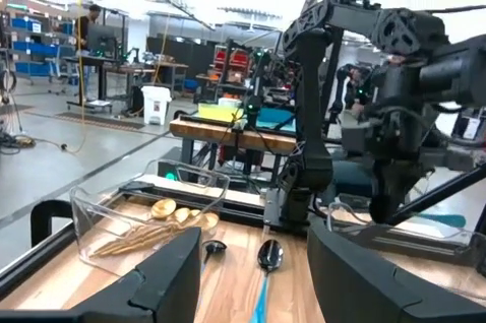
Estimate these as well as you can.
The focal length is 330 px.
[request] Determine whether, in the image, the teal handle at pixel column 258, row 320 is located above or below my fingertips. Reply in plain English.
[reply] The teal handle at pixel column 258, row 320 appears below the fingertips in the image.
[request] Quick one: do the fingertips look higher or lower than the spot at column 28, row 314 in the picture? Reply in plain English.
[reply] In the picture, the fingertips appear higher than the spot at column 28, row 314.
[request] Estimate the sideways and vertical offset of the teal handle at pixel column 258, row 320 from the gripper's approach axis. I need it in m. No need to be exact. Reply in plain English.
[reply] Aligning the claw with the teal handle at pixel column 258, row 320 in the tool frame takes 0.03 metres to the right and 0.25 metres down.
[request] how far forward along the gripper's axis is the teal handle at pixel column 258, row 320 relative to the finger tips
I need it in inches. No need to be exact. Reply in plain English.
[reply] Measured along the approach axis, the fingertips are short of the teal handle at pixel column 258, row 320 by 10 inches.
